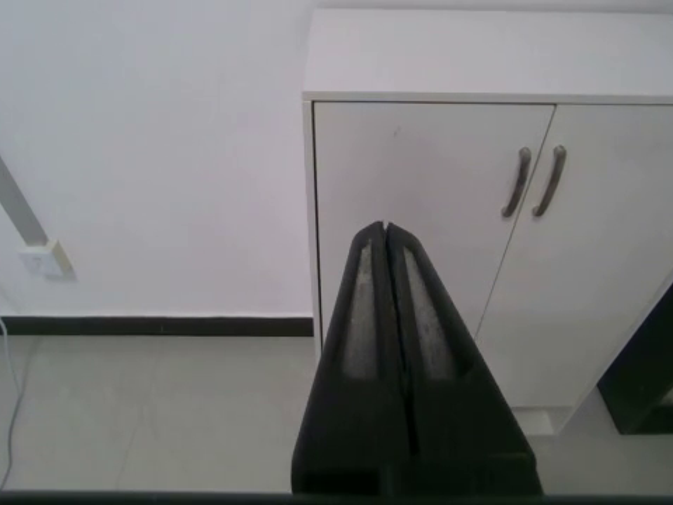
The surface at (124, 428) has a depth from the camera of 99 cm.
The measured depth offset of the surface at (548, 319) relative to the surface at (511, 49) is 16 cm.
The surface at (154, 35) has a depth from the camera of 67 cm.
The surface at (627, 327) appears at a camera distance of 70 cm.
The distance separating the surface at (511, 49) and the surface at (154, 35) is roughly 49 cm.
